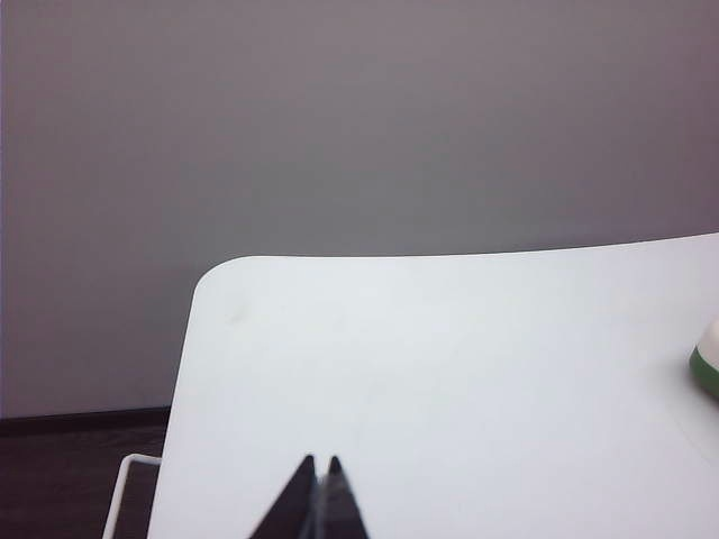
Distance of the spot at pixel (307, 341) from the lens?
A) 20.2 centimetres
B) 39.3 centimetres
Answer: B) 39.3 centimetres
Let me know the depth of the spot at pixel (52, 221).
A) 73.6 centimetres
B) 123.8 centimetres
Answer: A) 73.6 centimetres
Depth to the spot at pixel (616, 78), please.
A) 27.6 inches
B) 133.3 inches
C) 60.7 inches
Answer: A) 27.6 inches
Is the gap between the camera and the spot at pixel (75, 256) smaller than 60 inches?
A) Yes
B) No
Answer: A) Yes
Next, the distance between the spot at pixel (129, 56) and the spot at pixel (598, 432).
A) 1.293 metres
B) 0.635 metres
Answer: B) 0.635 metres
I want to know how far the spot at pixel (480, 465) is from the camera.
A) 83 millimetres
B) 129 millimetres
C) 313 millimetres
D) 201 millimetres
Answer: C) 313 millimetres
